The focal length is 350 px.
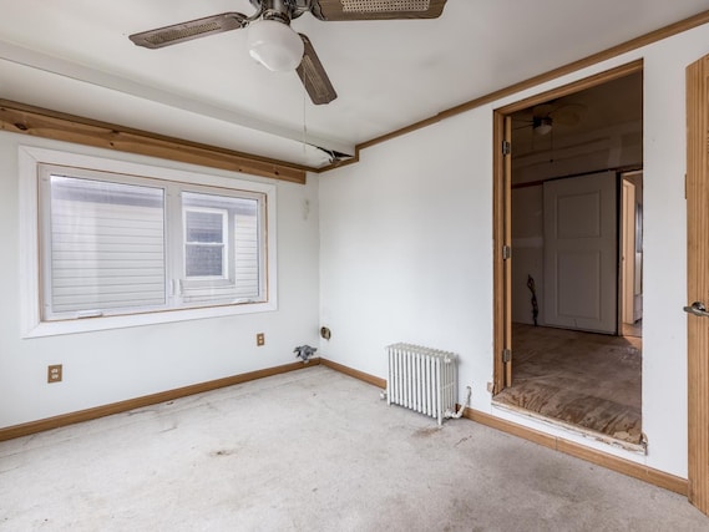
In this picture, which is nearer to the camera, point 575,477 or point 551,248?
point 575,477

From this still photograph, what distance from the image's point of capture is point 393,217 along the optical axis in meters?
3.27

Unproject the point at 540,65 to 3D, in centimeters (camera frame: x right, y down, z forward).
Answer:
(115, -123, 212)

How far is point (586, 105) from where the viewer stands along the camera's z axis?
3163 mm

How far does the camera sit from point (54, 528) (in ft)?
5.46

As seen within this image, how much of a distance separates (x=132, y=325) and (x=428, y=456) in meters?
2.55

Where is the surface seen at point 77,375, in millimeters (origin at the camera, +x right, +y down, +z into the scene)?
(-2103, 836, 2780)

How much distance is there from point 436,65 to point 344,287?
2346 mm

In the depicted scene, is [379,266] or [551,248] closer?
[379,266]

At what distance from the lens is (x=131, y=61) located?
212cm

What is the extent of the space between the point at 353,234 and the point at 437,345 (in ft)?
4.86

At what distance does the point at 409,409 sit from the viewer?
2849mm

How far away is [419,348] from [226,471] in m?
1.64

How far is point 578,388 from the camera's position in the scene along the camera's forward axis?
2.59 metres

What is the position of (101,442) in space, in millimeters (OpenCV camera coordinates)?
(-1706, 1197, 2460)

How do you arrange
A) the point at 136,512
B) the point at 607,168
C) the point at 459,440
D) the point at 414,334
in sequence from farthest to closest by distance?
the point at 607,168 > the point at 414,334 > the point at 459,440 > the point at 136,512

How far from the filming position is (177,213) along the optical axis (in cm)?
328

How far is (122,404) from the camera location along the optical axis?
9.67 feet

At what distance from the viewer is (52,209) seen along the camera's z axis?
8.99ft

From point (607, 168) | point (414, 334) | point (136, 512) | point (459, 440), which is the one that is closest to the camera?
point (136, 512)

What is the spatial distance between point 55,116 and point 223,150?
4.02ft

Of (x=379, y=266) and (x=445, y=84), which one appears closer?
(x=445, y=84)

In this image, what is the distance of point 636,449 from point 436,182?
213 cm
